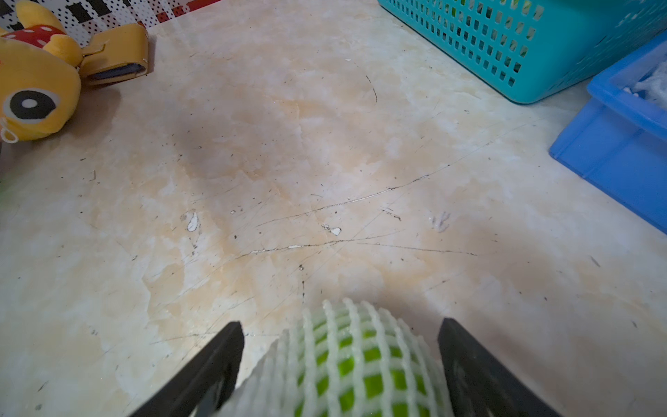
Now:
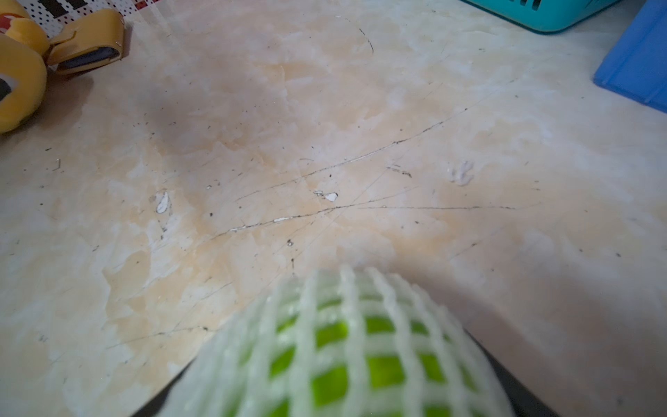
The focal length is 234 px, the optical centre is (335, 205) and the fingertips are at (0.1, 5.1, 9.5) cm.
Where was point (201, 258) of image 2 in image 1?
[227, 274]
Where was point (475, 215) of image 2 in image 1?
[447, 258]
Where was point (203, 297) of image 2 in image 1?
[229, 307]
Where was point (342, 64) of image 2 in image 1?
[349, 109]
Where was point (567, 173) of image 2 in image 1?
[519, 230]
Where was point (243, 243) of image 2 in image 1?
[262, 264]
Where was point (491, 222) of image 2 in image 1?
[458, 264]
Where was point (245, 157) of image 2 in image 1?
[264, 187]
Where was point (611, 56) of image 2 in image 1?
[564, 134]
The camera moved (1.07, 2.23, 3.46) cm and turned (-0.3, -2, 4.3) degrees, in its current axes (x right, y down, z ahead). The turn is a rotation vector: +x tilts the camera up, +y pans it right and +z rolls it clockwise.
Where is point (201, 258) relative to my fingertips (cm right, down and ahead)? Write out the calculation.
In image 1: (227, 274)
Lens distortion: small
Corrected for the turn = (227, 274) rotated by (0.3, 2, -4.3) degrees = (242, 279)
Disparity in x = 242 - 201 = 41 px
Pixels from centre = 242 - 335 = -93 px
Depth = (focal length * move right - pixels from centre * move ahead) / disparity = (234 * 1.07 - (-93) * 3.46) / 41 = (250.38 - (-321.78)) / 41 = 572.16 / 41 = 14.0 cm
Right of the camera ≈ -8.1 cm
Down from the camera ≈ 3.0 cm
From the fingertips = (right, down, depth) - fingertips = (-8.1, 3.0, 14.0) - (0.1, 5.1, 9.5) = (-8.2, -2.1, 4.5) cm
Between the fingers? no
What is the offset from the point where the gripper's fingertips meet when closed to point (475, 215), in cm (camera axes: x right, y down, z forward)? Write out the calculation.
In image 1: (447, 258)
Lens distortion: small, but non-square pixels can throw off triangulation
Depth by eye ≈ 12.6 cm
Right of the camera = (x - centre x) * depth / focal length = (475 - 335) * 12.6 / 234 = 7.5 cm
Down from the camera = (y - centre y) * depth / focal length = (215 - 205) * 12.6 / 234 = 0.5 cm
From the fingertips = (right, down, depth) - fingertips = (7.5, 0.5, 12.6) - (0.1, 5.1, 9.5) = (7.4, -4.6, 3.1) cm
Between the fingers? no
